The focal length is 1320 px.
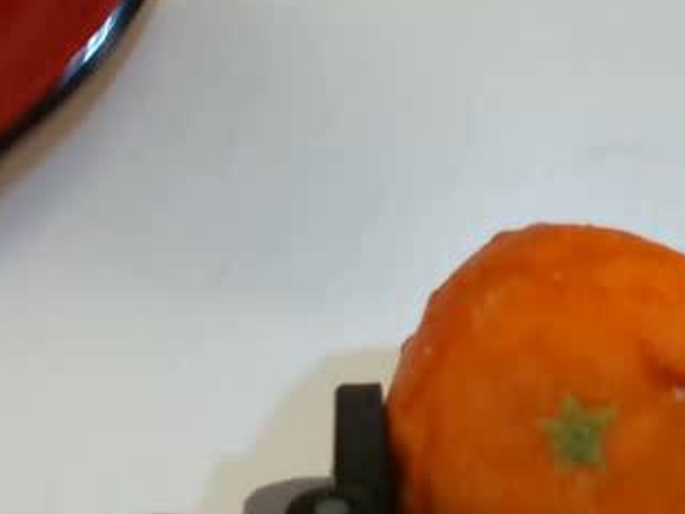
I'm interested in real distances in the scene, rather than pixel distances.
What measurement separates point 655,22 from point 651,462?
0.669ft

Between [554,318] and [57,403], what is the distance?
7.11 inches

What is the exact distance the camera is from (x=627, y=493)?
0.151 m

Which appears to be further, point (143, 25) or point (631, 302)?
point (143, 25)

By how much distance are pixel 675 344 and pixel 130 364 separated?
0.599ft

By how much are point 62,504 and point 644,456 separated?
0.188 meters

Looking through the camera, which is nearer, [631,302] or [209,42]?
[631,302]

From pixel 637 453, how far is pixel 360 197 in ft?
0.582

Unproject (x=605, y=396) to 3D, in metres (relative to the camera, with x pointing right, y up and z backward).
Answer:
(0.030, -0.016, -0.154)

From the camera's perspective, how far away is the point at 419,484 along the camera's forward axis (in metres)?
0.160

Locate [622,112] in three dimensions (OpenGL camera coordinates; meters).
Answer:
(0.069, 0.036, -0.329)

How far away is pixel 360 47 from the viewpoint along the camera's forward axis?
1.083ft

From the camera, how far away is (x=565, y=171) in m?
0.326

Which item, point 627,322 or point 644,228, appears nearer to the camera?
point 627,322

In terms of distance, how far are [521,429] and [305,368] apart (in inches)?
6.43

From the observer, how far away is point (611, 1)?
334mm

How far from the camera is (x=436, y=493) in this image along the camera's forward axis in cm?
15.7

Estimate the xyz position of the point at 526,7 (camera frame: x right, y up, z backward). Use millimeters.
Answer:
(46, 63, -333)

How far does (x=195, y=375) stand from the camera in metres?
0.314

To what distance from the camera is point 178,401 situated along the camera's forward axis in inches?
12.33

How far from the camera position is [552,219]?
32.4 centimetres
